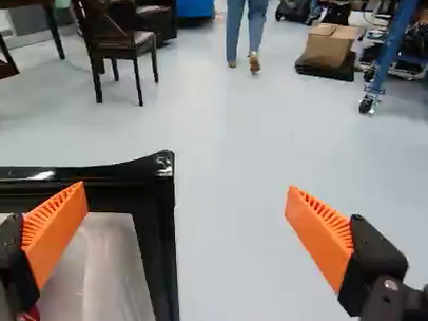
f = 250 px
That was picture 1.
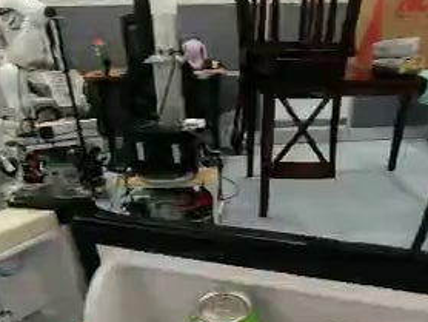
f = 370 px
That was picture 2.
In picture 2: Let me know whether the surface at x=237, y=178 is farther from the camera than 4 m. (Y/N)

N

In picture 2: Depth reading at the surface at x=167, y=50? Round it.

1.9 m

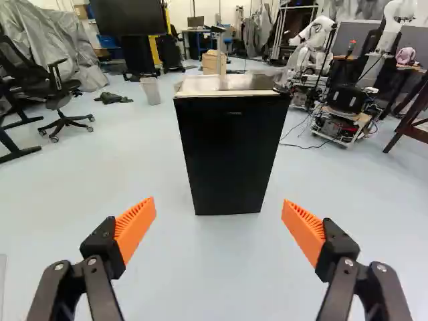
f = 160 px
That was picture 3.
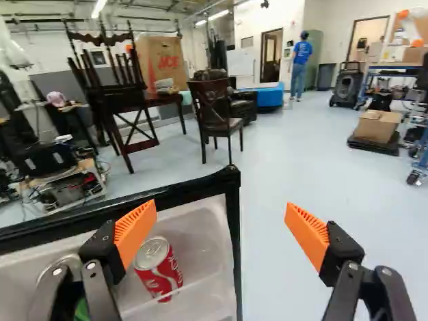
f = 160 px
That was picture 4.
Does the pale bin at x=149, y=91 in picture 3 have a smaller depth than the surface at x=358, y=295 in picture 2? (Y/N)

N

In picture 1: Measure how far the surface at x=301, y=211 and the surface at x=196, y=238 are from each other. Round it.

0.9 m

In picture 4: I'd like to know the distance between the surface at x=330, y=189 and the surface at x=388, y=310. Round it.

1.6 m

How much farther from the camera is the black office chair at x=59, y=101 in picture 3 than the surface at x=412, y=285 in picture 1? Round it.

0.8 m

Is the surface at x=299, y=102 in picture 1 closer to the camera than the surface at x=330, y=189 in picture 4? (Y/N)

N

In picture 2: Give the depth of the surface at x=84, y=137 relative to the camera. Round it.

2.4 m

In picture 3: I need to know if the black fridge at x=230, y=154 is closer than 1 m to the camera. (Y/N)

Y

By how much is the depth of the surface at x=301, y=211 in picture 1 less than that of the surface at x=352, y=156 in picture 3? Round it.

1.4 m

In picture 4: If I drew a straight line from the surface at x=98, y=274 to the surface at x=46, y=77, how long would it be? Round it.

3.6 m

